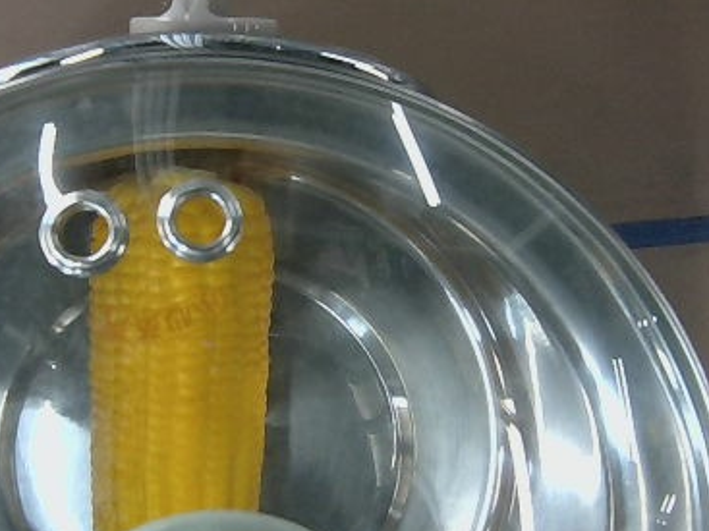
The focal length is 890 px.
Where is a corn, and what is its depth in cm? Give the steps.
Pixel: (178, 329)
Endpoints: (92, 355), (267, 360)
Size in pixels = √((267 − 92)² + (360 − 355)²) = 175 px
True size ≈ 4.8 cm
Depth = focal length × true size / size in pixels = 890 × 4.8 / 175 = 24.4 cm
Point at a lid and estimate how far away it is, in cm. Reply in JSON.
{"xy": [170, 273], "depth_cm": 23.1}
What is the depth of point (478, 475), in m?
0.28
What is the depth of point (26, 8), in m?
0.31
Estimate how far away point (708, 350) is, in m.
0.34
